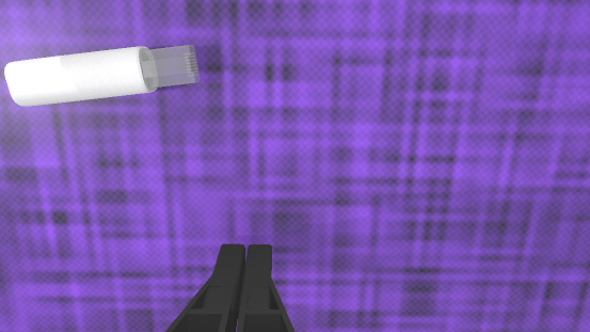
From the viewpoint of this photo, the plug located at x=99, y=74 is 9.7 cm away.
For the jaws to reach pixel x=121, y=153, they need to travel 4.5 cm to the left, 4.0 cm up and 0.6 cm forward.
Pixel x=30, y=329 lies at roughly 13.2 cm from the camera.
